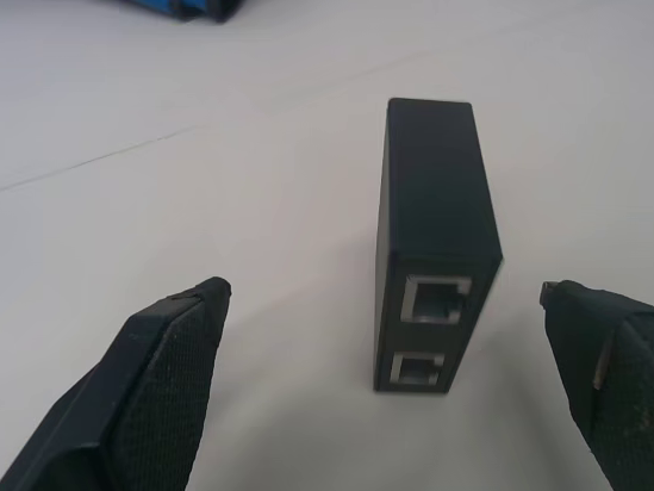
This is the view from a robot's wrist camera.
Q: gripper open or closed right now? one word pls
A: Open
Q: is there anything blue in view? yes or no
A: Yes, part of a blue object shows at the top edge.
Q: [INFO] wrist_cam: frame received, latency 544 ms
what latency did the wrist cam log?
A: 544 ms
Q: How far away from the viewer does the small black box at [433, 240] sit? Roughly is fine.
A: 3 in
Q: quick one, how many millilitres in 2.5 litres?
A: 2500 mL
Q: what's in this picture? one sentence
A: A black box-shaped part with two square metal-rimmed ports on one end sits on a white surface between two dark gripper fingers, with part of something blue and black at the top edge.
